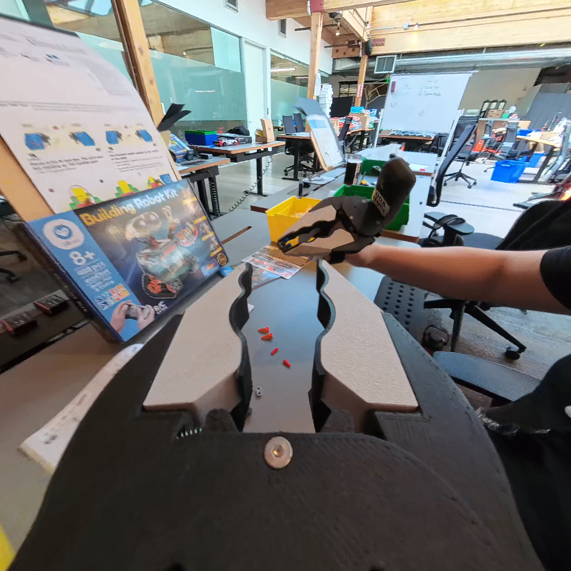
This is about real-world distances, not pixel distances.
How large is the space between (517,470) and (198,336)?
416mm

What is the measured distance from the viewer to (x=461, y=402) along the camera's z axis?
0.063 metres

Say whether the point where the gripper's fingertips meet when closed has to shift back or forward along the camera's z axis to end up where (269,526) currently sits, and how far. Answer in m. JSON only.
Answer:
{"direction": "back", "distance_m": 0.112}

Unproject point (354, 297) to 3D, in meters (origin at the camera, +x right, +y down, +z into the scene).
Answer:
(0.029, 0.005, 0.102)

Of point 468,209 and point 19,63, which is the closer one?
point 19,63

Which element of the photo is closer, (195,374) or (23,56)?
(195,374)

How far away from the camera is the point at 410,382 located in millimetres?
68

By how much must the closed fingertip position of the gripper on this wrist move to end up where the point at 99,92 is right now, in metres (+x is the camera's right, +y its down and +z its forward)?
(-0.371, -0.371, 0.326)

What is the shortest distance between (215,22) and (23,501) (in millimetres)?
6711

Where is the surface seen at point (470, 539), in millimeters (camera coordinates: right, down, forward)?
(30, 42, 39)

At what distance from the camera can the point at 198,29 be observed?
4309 mm

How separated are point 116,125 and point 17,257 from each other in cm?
251.6

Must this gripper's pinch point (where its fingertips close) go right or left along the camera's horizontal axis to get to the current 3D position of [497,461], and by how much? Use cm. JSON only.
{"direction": "right", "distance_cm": 4.7}

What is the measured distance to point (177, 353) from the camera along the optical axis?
0.254 ft

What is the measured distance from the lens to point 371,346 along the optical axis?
0.079 metres

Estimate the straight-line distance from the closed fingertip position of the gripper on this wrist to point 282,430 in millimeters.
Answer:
275

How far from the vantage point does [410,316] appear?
0.491 metres

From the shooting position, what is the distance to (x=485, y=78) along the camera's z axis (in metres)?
4.925

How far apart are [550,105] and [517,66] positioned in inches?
39.63

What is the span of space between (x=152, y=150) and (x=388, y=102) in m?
3.855

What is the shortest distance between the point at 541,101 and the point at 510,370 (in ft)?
23.325

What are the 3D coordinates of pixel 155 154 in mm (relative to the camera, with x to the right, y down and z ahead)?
(-311, -312, 572)

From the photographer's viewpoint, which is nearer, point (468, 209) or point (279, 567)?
point (279, 567)

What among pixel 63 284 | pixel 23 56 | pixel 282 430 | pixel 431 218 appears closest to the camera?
pixel 282 430

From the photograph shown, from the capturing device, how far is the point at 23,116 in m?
0.384

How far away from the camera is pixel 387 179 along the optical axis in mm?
307

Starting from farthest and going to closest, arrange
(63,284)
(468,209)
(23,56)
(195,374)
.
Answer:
(468,209), (23,56), (63,284), (195,374)
